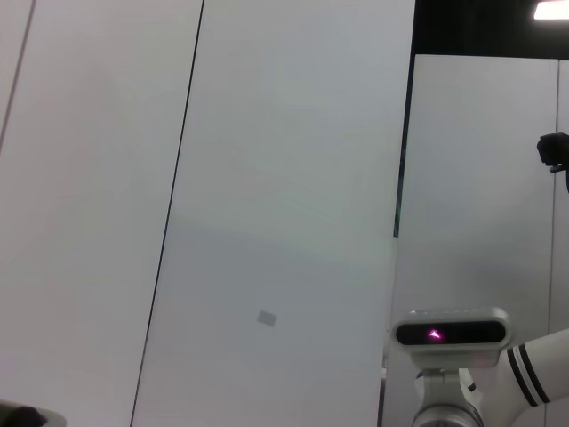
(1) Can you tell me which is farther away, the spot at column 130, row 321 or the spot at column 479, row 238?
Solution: spot at column 479, row 238
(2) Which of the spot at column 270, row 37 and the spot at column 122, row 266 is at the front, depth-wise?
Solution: spot at column 122, row 266
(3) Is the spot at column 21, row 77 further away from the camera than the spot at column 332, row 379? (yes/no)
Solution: No.
